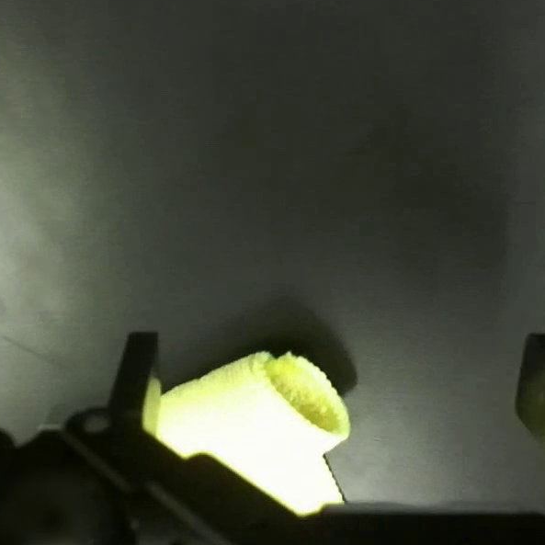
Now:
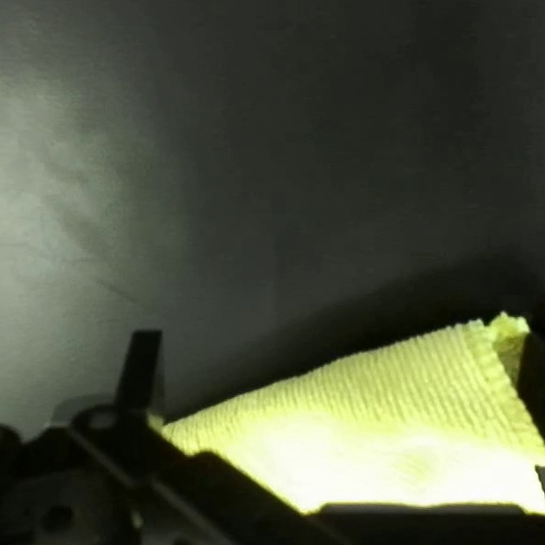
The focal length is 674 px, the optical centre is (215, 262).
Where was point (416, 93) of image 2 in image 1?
[219, 200]
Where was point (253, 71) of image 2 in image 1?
[103, 183]
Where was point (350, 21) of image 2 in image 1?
[167, 150]
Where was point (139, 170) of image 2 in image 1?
[27, 254]
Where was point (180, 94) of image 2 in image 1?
[52, 198]
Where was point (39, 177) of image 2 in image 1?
out of view
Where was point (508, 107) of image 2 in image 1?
[282, 211]
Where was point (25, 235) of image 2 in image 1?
out of view
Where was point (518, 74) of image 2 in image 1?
[286, 189]
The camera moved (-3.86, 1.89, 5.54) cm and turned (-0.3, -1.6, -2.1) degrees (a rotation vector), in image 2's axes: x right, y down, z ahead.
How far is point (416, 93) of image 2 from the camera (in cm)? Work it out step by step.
Match in image 1: (219, 200)
Lens distortion: small
Corrected for the turn = (219, 200) rotated by (0.3, 1.6, 2.1) degrees = (240, 197)
Disparity in x = 240 − 416 = -176 px
Pixels from centre = 240 − 215 = 25 px
Depth = (focal length × move right − pixels from centre × move ahead) ÷ disparity = (674 × (-3.86) − 25 × 5.54) ÷ (-176) = (-2601.64 − 138.5) ÷ (-176) = -2740.14 ÷ (-176) = 15.6 cm
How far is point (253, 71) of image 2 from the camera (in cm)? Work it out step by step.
Match in image 1: (103, 183)
Lens distortion: small
Corrected for the turn = (103, 183) rotated by (0.3, 1.6, 2.1) degrees = (125, 176)
Disparity in x = 125 − 253 = -128 px
Pixels from centre = 125 − 215 = -90 px
Depth = (focal length × move right − pixels from centre × move ahead) ÷ disparity = (674 × (-3.86) − (-90) × 5.54) ÷ (-128) = (-2601.64 − (-498.6)) ÷ (-128) = -2103.04 ÷ (-128) = 16.4 cm
